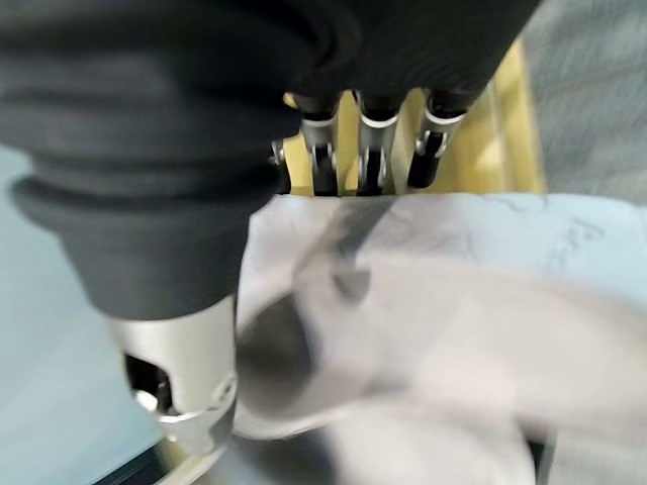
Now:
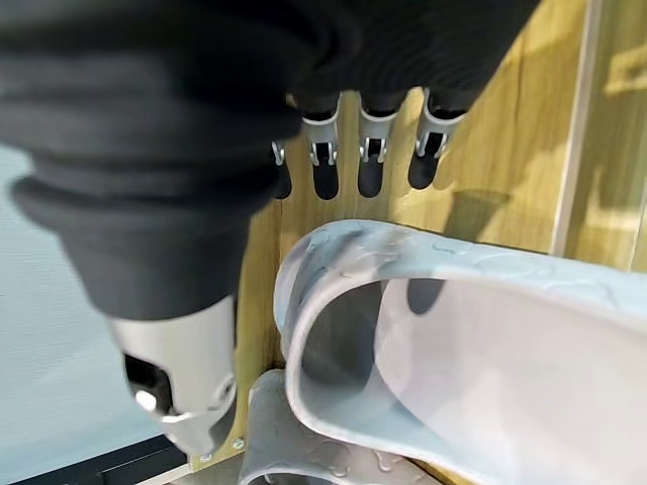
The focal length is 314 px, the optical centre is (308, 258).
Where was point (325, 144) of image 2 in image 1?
on the gripper
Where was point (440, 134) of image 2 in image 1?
on the gripper
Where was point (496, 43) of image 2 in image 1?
on the gripper
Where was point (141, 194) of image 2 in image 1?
on the gripper
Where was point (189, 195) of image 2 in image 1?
on the gripper
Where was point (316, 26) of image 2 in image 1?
on the gripper
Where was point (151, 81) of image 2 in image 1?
on the gripper
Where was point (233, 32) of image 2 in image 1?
on the gripper
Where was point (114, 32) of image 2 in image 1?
on the gripper
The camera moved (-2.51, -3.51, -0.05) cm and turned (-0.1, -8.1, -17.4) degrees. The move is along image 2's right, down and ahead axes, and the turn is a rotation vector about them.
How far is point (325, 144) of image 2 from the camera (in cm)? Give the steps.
Same point in image 1: it moves with the camera, so can't triangulate
Estimated depth ≈ 14.7 cm
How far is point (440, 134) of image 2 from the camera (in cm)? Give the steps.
Same point in image 1: it moves with the camera, so can't triangulate
Estimated depth ≈ 13.5 cm
